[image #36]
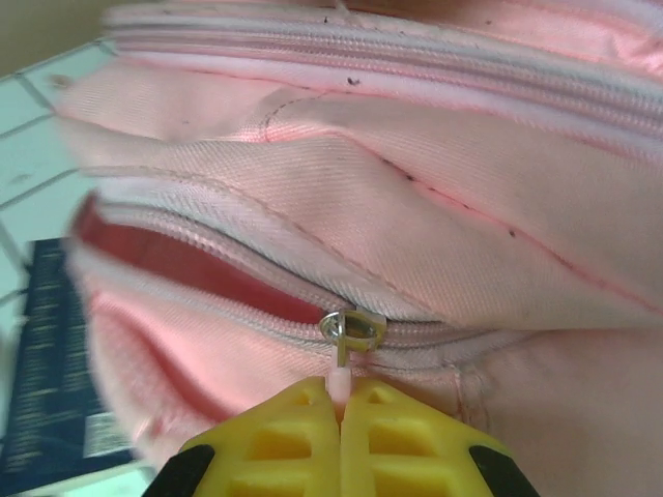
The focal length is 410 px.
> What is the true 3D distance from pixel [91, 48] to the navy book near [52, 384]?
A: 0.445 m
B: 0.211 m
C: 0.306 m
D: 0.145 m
A
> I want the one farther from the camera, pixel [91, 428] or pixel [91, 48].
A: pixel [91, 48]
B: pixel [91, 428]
A
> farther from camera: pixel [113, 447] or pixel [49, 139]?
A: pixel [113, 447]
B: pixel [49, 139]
B
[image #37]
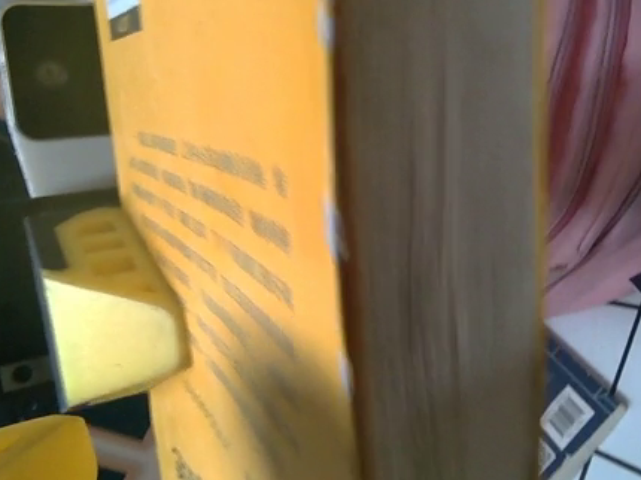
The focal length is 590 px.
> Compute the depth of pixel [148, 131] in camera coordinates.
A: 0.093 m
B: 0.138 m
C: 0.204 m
B
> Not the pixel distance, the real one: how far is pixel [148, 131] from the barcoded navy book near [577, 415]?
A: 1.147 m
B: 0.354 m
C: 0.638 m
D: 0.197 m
B
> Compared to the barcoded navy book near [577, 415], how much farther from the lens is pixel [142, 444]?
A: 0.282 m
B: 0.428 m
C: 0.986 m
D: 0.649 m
B
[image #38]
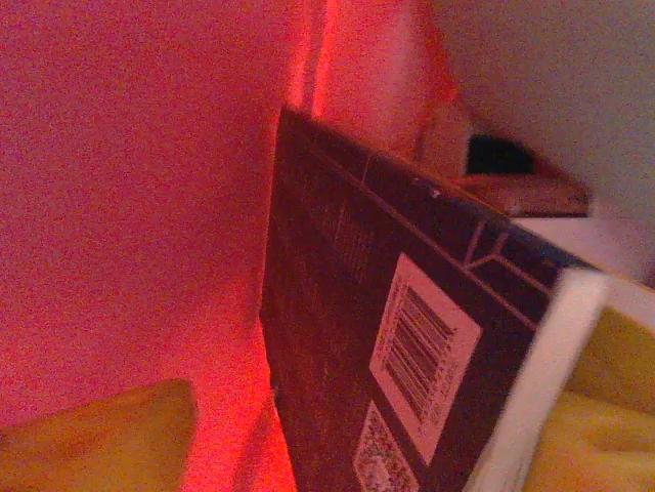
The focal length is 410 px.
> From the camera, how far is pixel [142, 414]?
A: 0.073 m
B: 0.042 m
A
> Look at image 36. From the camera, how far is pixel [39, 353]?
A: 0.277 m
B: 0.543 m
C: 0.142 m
A
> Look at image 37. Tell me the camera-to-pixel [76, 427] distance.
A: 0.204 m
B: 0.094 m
B
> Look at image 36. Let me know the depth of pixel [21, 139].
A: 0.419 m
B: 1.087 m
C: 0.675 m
A
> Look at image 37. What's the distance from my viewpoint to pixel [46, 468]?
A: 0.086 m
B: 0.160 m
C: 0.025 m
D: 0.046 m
A
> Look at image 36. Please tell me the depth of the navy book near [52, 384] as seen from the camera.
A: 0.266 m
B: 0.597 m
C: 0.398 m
A
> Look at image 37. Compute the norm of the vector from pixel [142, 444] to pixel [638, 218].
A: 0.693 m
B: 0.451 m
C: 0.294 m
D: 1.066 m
A
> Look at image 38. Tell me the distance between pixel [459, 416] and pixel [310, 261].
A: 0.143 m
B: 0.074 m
B
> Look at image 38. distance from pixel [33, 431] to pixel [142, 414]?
0.017 m
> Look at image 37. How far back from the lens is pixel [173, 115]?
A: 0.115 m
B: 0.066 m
A
